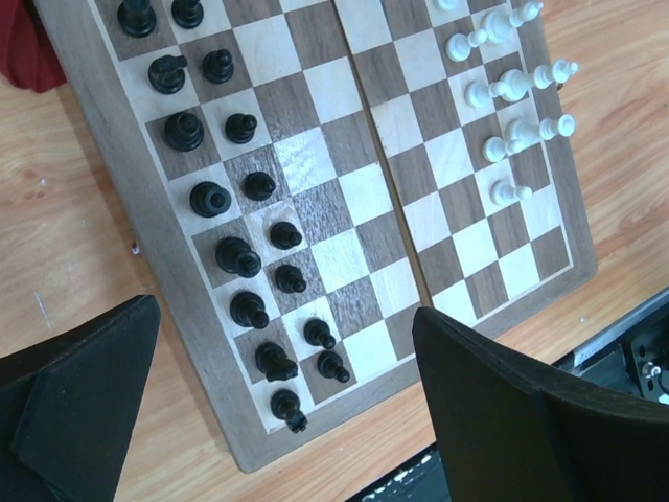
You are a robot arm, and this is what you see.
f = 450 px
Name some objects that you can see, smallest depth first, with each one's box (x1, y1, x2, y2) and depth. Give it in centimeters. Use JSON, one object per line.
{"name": "black chess piece", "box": [147, 55, 188, 95], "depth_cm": 20.3}
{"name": "black chess piece", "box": [164, 112, 204, 152], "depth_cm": 20.4}
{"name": "black chess piece", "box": [189, 182, 231, 218], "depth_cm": 21.2}
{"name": "black chess piece", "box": [202, 49, 234, 84], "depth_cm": 21.9}
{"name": "black chess piece", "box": [225, 113, 258, 144], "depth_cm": 22.4}
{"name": "black chess piece", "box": [215, 237, 261, 278], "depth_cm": 22.7}
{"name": "black chess piece", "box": [243, 172, 277, 201], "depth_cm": 23.2}
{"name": "black chess piece", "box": [270, 222, 302, 250], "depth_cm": 23.9}
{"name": "black chess piece", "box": [230, 291, 269, 329], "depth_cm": 24.0}
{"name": "black chess piece", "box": [275, 265, 307, 294], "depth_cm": 24.5}
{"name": "black chess piece", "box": [255, 342, 298, 382], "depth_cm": 24.6}
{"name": "wooden chessboard", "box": [38, 0, 595, 472], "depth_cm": 25.2}
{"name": "black chess piece", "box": [303, 319, 336, 350], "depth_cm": 25.4}
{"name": "black chess piece", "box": [271, 389, 307, 433], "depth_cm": 25.7}
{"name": "black chess piece", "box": [317, 350, 351, 384], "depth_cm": 26.4}
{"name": "white chess piece", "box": [446, 29, 487, 62], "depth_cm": 26.7}
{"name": "white chess piece", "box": [490, 181, 533, 206], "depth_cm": 28.8}

